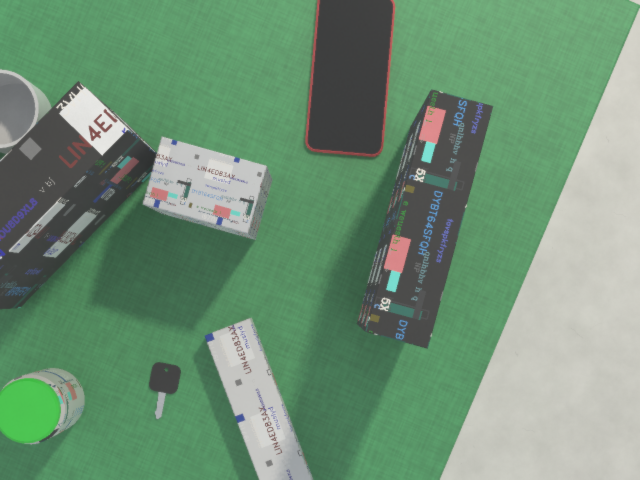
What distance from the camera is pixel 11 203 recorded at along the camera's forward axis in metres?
1.208

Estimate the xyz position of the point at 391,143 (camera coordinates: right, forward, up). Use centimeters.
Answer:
(6.8, 149.4, 9.2)

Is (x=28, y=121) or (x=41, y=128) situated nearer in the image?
(x=41, y=128)

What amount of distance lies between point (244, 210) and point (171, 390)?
24.1 centimetres

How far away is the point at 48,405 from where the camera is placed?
4.415 feet

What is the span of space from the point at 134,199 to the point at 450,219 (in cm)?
39.4

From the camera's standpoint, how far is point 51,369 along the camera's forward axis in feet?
4.782

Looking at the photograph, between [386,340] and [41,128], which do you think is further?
[386,340]

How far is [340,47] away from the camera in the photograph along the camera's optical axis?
58.60 inches

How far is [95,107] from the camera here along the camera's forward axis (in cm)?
121.0

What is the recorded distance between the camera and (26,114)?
149.0cm

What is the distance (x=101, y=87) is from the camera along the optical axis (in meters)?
1.495

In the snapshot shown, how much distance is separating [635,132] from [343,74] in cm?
81.4

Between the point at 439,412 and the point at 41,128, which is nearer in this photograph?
the point at 41,128

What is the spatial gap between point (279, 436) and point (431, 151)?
36.2 cm

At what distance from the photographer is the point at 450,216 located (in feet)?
3.976

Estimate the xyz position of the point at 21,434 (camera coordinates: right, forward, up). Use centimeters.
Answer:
(-25.5, 134.5, -16.6)
